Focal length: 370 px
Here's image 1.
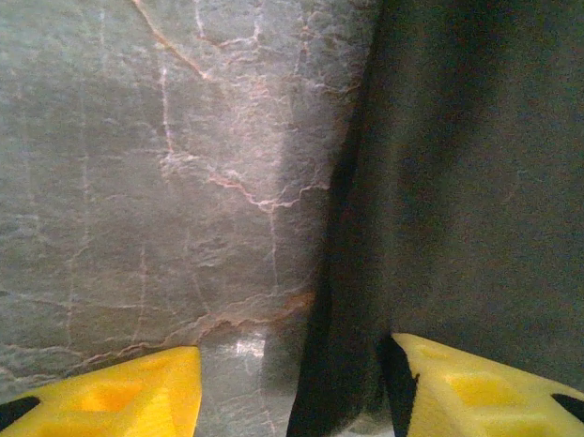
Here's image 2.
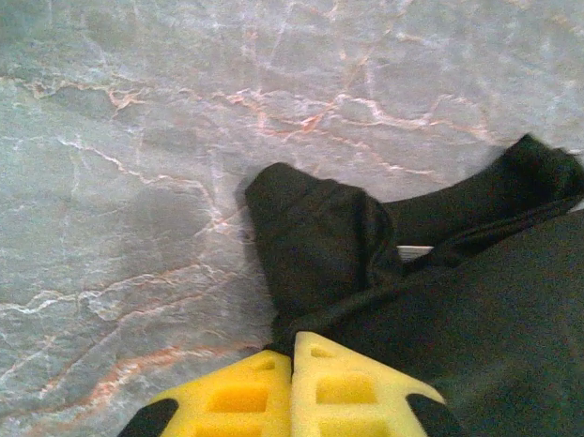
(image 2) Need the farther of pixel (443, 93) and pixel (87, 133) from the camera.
The farther one is pixel (443, 93).
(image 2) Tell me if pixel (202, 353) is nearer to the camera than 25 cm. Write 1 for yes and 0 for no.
1
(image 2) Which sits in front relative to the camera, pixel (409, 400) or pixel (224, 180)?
That's pixel (409, 400).
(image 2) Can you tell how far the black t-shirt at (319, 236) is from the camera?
The black t-shirt at (319, 236) sits about 13.9 cm away.
